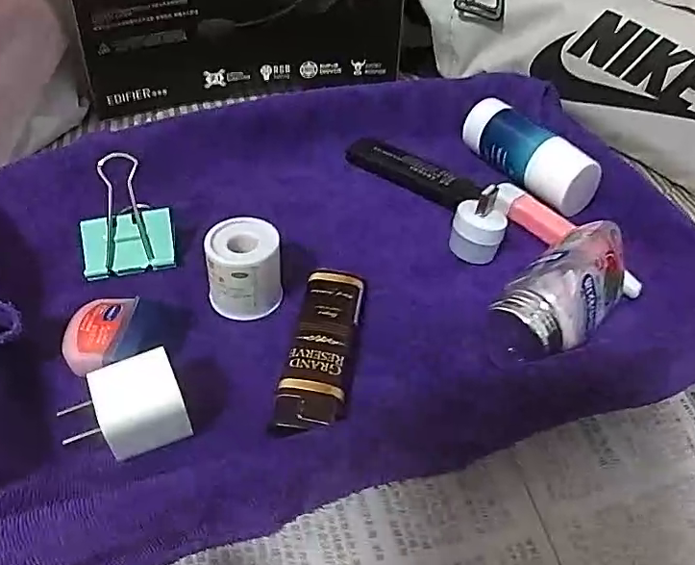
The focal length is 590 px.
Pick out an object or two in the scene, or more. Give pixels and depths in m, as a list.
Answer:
- white tape roll [242,268]: 0.218 m
- mint binder clip [127,239]: 0.250 m
- white charger plug [137,402]: 0.174 m
- blue-and-white bottle [532,152]: 0.301 m
- small white cap [476,232]: 0.258 m
- dark brown bar wrapper [319,352]: 0.213 m

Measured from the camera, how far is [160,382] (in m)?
0.18

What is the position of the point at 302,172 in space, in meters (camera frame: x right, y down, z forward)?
(-0.023, -0.060, 0.317)

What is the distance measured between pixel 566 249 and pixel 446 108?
149 millimetres

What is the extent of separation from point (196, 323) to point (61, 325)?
0.06 meters

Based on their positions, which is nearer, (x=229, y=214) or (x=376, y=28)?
(x=229, y=214)

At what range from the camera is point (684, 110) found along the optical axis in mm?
326

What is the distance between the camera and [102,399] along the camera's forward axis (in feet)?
0.57

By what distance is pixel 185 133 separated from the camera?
297 mm

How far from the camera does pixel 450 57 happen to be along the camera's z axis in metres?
0.41

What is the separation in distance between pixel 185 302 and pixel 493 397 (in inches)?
5.23

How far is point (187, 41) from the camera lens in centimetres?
35.4

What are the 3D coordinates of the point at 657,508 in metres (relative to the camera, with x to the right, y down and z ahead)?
(0.122, 0.076, 0.192)

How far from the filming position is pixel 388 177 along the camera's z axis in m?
0.31

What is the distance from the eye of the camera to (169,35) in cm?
34.6

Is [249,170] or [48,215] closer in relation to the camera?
[48,215]

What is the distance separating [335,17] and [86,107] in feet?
0.57

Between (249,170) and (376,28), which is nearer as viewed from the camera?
(249,170)
